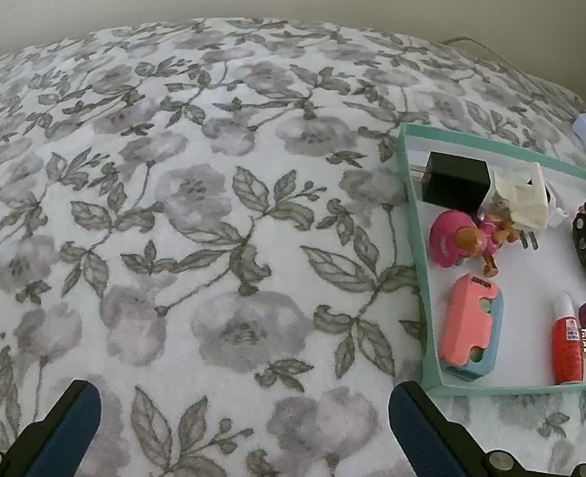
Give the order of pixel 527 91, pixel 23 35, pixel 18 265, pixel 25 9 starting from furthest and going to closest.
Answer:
pixel 23 35
pixel 25 9
pixel 527 91
pixel 18 265

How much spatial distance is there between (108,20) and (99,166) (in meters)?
0.433

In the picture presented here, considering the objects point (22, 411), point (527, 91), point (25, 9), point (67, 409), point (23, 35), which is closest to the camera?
point (67, 409)

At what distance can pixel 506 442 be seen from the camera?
19.2 cm

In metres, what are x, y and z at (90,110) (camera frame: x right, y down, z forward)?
(-0.238, -0.164, 0.375)

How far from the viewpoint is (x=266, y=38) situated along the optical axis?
18.44 inches

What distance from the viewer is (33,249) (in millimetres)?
261

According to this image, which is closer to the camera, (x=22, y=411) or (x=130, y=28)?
(x=22, y=411)

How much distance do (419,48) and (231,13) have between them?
12.08 inches

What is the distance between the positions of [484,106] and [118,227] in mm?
440

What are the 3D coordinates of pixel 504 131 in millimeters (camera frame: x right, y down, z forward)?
(259, -135, 377)

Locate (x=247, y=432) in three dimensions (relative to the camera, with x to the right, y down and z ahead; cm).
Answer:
(-2.5, 11.6, 19.5)

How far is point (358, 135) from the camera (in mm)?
346

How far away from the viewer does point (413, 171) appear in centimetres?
31.9

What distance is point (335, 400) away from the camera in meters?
0.210

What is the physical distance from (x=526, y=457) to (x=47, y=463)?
0.914ft

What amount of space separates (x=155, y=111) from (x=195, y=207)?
0.507ft

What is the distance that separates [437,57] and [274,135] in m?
0.320

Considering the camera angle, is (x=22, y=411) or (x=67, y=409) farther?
(x=22, y=411)

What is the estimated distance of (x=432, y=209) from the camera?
0.296m

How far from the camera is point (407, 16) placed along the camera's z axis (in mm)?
500

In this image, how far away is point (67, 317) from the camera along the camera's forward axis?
0.750 ft

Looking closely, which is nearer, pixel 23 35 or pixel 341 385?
pixel 341 385
